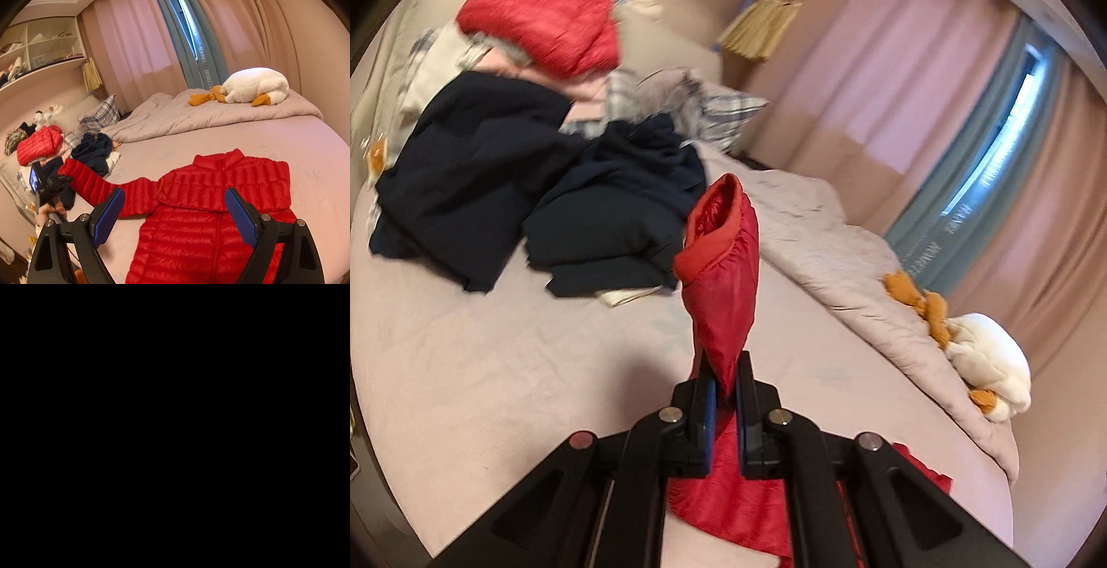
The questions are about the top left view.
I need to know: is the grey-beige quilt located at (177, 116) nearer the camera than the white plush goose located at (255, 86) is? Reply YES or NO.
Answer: NO
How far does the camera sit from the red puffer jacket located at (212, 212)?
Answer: About 31.3 centimetres.
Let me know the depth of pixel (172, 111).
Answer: 104.0 centimetres or so.
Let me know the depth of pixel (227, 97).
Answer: 81.7 centimetres or so.
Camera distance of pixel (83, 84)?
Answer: Maybe 145.1 centimetres.
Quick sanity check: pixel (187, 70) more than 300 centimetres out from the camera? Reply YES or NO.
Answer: NO
